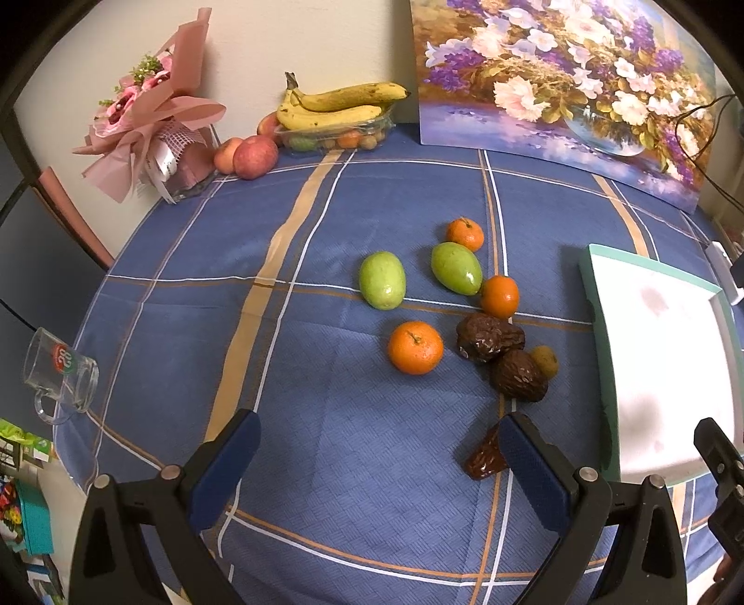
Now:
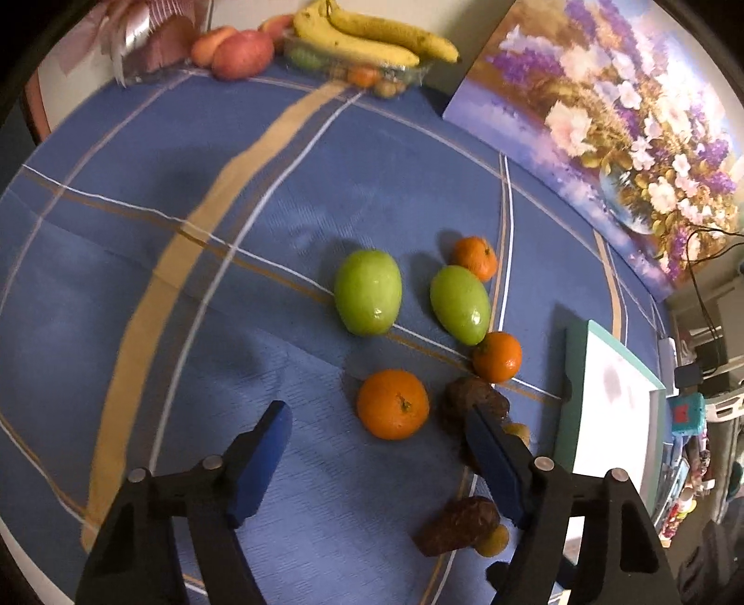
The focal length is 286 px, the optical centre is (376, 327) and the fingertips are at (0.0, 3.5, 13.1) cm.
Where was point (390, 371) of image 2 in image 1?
[404, 323]
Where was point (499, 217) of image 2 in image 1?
[484, 197]
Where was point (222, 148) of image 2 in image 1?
[267, 226]
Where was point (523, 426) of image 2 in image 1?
[545, 346]
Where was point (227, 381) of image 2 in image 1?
[300, 362]
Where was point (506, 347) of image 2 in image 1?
[497, 284]
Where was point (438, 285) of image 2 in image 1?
[434, 260]
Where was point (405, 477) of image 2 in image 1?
[442, 407]
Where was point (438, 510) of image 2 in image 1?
[478, 437]
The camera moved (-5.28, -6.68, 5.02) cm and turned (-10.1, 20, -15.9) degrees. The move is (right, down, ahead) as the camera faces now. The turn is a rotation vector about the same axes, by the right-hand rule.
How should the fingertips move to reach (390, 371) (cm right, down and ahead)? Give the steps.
In image 1: (404, 323)
Lens distortion: small
Without the rotation = (404, 323) rotated by (10.1, -20, 15.9) degrees = (311, 265)
Disparity in y = 265 − 371 = -106 px
Pixels from centre = 265 − 327 = -62 px
Depth = (focal length × move down − pixels from centre × move ahead) ÷ disparity = (286 × (-6.68) − (-62) × 5.02) ÷ (-106) = (-1910.48 − (-311.24)) ÷ (-106) = -1599.24 ÷ (-106) = 15.1 cm
Right of the camera = (x − centre x) × depth ÷ focal length = (390 − 376) × 15.1 ÷ 286 = 0.7 cm
Down from the camera = (y − centre y) × depth ÷ focal length = (371 − 327) × 15.1 ÷ 286 = 2.3 cm
From the fingertips = (right, down, depth) − fingertips = (0.7, 2.3, 15.1) − (0.0, 3.5, 13.1) = (0.7, -1.2, 2.0) cm
Between the fingers? no
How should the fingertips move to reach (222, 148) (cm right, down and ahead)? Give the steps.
In image 1: (267, 226)
Lens distortion: too large to triangulate
Estimated depth ≈ 17.9 cm
Right of the camera ≈ -12.9 cm
Down from the camera ≈ -15.0 cm
From the fingertips = (right, down, depth) − fingertips = (-12.9, -15.0, 17.9) − (0.0, 3.5, 13.1) = (-12.9, -18.5, 4.8) cm
Between the fingers? no
